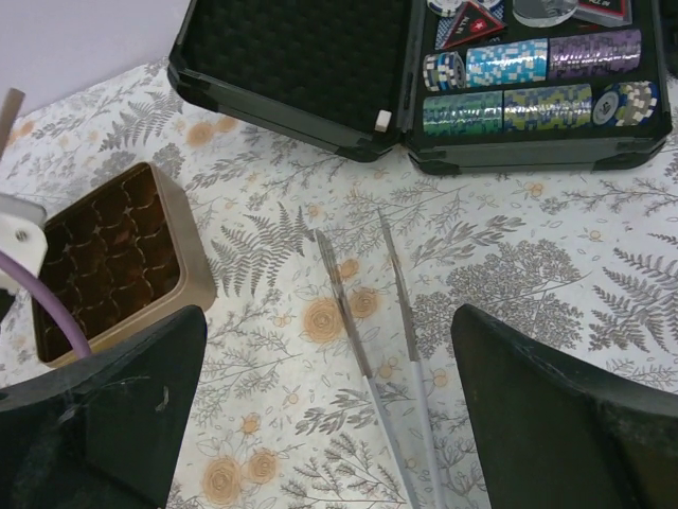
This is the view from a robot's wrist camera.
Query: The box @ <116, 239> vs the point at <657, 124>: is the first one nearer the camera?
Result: No.
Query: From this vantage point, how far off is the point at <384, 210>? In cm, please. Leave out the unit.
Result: 46.6
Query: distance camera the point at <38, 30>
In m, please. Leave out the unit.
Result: 0.626
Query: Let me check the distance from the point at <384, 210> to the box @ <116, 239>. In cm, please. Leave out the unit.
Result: 30.3
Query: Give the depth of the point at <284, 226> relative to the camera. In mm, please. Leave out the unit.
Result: 496
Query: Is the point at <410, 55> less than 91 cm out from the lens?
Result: Yes.
